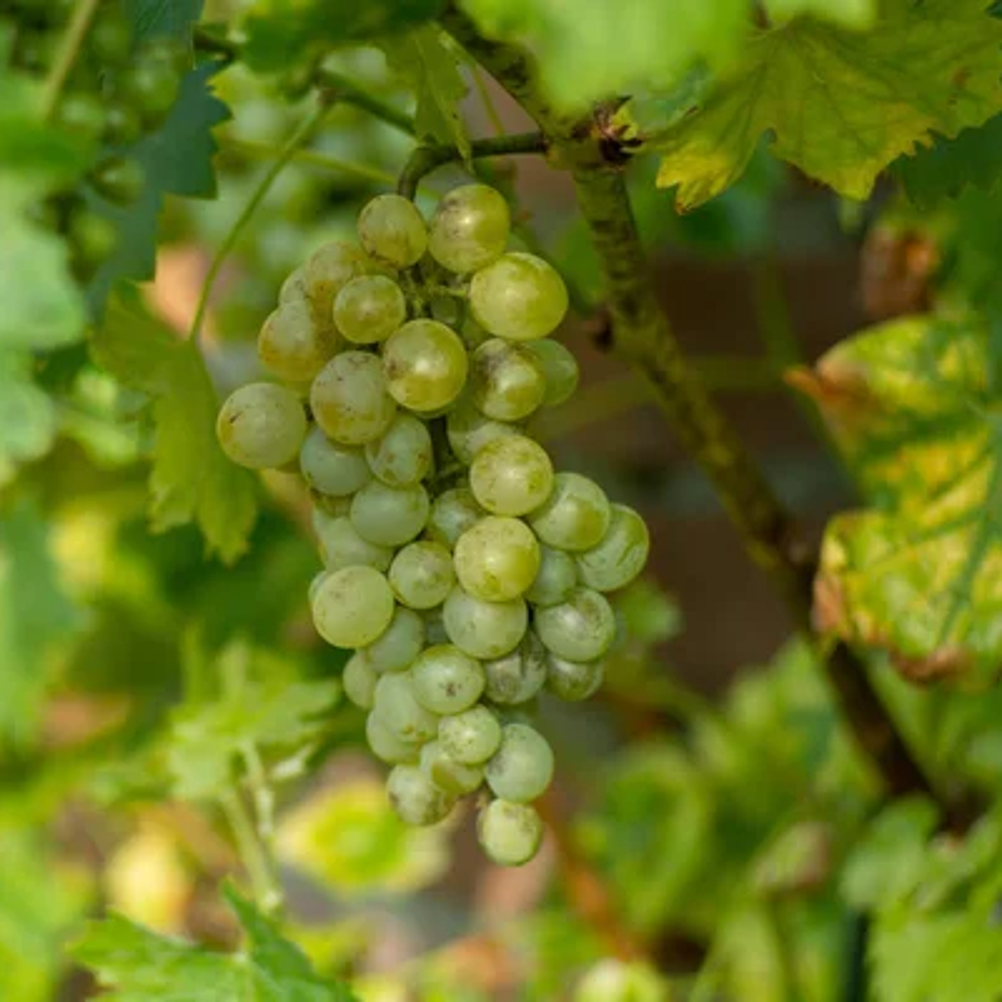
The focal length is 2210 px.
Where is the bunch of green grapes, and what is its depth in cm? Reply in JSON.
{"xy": [439, 502], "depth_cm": 42.4}
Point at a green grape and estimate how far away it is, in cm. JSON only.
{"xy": [517, 296], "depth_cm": 40.1}
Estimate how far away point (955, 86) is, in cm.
40.7
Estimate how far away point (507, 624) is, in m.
0.41
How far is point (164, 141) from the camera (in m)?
0.49
